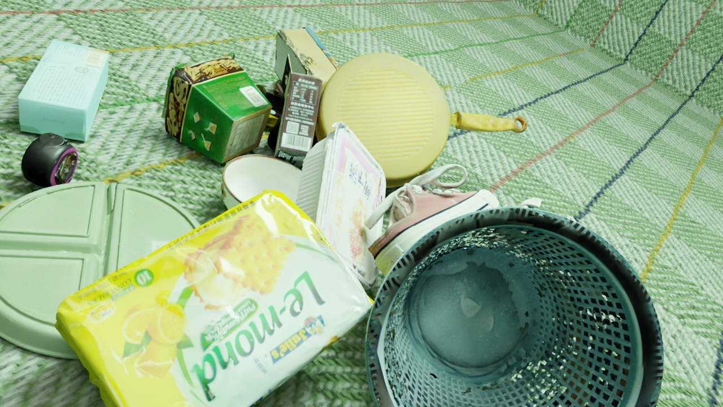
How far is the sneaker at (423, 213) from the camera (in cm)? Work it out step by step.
Edge pixels: (375, 263), (491, 192)
Actual span parallel to the image plane ≈ 15.8 cm
Apparent span = √((491 - 375)² + (263 - 192)²) = 136 px
Focal length ≈ 520 px
Depth = focal length · actual span / apparent span = 520 · 15.8 / 136 = 60.4 cm
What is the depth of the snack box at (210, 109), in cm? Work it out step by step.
Edge pixels: (163, 109), (271, 109)
Actual span parallel to the image plane ≈ 15.1 cm
Apparent span = 271 - 163 = 108 px
Depth = focal length · actual span / apparent span = 520 · 15.1 / 108 = 72.7 cm
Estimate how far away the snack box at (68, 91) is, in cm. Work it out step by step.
Edge pixels: (61, 41), (41, 134)
Actual span parallel to the image plane ≈ 12.8 cm
Apparent span = √((61 - 41)² + (134 - 41)²) = 95 px
Depth = focal length · actual span / apparent span = 520 · 12.8 / 95 = 70.1 cm
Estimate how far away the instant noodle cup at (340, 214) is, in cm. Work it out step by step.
Edge pixels: (336, 123), (369, 286)
Actual span parallel to the image plane ≈ 20.0 cm
Apparent span = √((369 - 336)² + (286 - 123)²) = 166 px
Depth = focal length · actual span / apparent span = 520 · 20.0 / 166 = 62.7 cm
